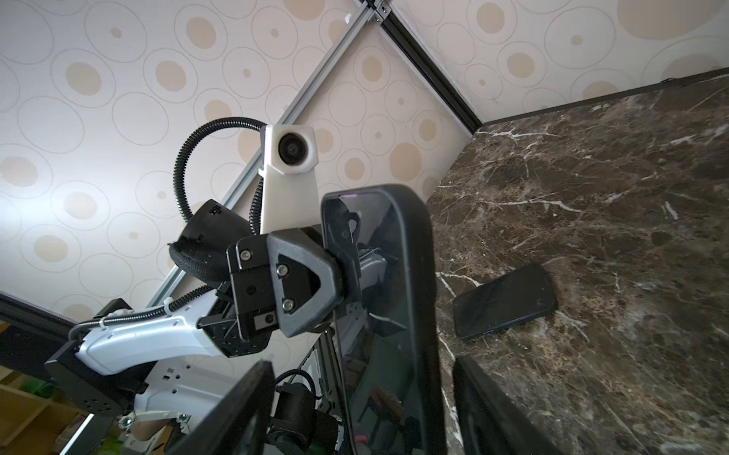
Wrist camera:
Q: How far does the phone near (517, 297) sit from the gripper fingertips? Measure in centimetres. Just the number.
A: 34.1
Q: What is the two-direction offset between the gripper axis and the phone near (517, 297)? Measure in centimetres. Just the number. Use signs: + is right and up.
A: (21.7, -15.6)
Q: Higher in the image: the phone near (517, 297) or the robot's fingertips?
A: the phone near (517, 297)
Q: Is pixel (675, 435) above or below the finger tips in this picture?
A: below
